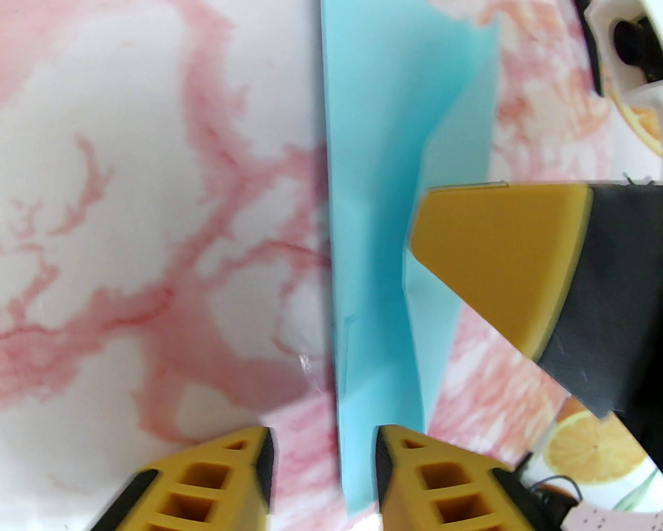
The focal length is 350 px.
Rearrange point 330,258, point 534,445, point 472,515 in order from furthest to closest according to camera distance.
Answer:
point 534,445
point 330,258
point 472,515

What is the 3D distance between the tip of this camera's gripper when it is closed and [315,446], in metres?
0.021

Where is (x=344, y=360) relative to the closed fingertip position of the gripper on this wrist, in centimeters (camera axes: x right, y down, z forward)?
(1.2, -1.8, 1.2)

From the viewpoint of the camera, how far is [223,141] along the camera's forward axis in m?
0.068

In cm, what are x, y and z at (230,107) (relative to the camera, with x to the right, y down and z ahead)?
(-1.9, -3.4, 6.7)

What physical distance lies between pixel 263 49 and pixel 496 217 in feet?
0.203

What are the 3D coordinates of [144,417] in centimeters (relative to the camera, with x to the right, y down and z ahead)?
(-4.2, 3.6, 7.0)

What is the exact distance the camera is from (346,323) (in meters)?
0.100

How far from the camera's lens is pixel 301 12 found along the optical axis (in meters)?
0.069

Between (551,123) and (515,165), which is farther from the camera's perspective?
(551,123)

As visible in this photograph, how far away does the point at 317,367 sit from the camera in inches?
3.86

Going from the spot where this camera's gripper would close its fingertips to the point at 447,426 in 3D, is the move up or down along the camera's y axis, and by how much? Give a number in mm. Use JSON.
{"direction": "down", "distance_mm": 40}

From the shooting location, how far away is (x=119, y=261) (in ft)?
0.200

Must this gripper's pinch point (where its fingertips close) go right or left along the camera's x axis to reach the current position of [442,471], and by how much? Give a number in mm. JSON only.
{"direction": "right", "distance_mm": 34}

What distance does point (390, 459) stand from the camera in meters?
0.073

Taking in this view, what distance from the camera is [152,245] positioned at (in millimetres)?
64

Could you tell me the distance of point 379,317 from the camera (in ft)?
0.352

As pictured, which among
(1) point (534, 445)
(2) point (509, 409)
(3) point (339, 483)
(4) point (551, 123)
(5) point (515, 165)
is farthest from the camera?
(1) point (534, 445)

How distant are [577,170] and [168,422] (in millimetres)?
322

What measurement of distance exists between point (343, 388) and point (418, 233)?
0.056m

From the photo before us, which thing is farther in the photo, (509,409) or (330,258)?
(509,409)

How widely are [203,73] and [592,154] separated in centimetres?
38.4

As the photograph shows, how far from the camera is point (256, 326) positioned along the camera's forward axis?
8.3cm

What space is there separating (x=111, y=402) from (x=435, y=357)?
0.118 meters

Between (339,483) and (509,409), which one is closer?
(339,483)

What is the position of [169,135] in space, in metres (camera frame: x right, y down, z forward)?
(-0.030, -0.026, 0.061)

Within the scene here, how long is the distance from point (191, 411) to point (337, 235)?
0.193ft
